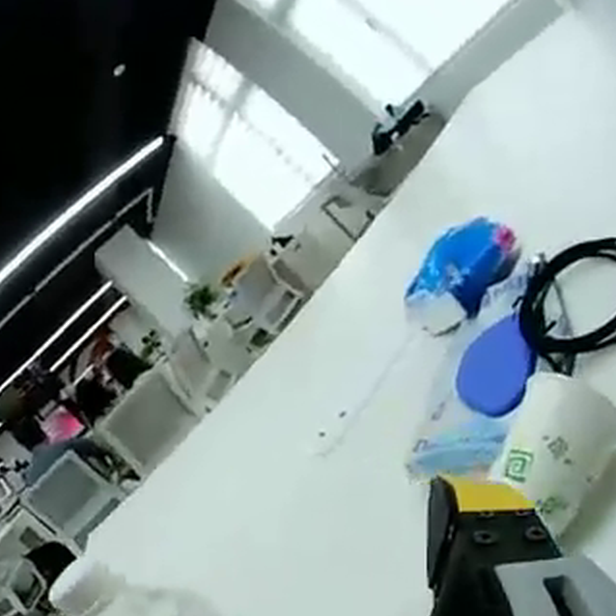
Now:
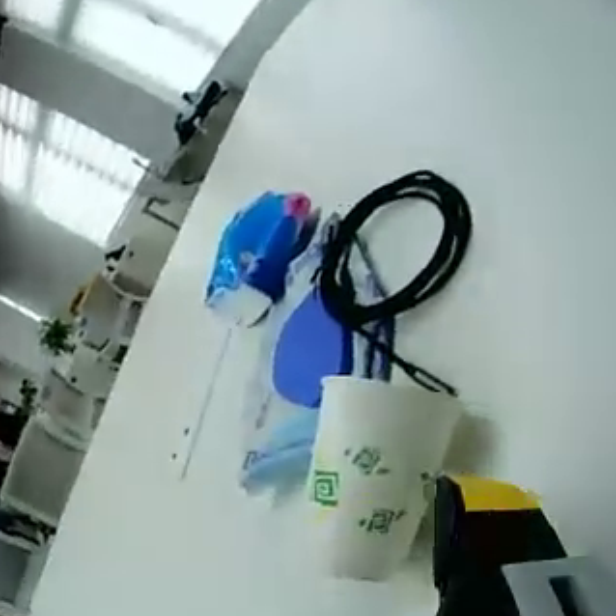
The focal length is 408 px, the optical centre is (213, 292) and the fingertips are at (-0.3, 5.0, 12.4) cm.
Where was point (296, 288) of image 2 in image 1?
[492, 310]
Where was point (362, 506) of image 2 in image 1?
[543, 488]
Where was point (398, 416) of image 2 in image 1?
[590, 418]
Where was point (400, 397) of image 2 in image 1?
[596, 403]
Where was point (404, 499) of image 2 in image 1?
[572, 491]
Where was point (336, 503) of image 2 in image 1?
[524, 480]
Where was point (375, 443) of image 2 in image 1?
[568, 435]
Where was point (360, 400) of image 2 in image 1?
[565, 395]
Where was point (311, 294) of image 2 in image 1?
[510, 317]
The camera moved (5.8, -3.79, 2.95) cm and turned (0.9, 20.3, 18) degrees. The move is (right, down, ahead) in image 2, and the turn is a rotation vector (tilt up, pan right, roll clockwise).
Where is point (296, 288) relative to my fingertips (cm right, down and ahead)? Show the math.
Same point in image 1: (492, 310)
Lens distortion: too large to triangulate
Estimated depth ≈ 36.9 cm
Right of the camera = (x − centre x) × depth ÷ focal length = (296 − 213) × 36.9 ÷ 408 = 7.5 cm
Down from the camera = (y − centre y) × depth ÷ focal length = (288 − 292) × 36.9 ÷ 408 = -0.4 cm
From the fingertips = (right, down, depth) − fingertips = (7.5, -0.4, 36.9) − (-0.3, 5.0, 12.4) = (7.8, -5.4, 24.5) cm
Between the fingers? no
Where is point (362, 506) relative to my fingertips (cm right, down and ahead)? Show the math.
Same point in image 1: (543, 488)
Lens distortion: too large to triangulate
Estimated depth ≈ 13.9 cm
Right of the camera ≈ 5.9 cm
Down from the camera ≈ 8.6 cm
From the fingertips = (right, down, depth) − fingertips = (5.9, 8.6, 13.9) − (-0.3, 5.0, 12.4) = (6.2, 3.6, 1.5) cm
Between the fingers? no
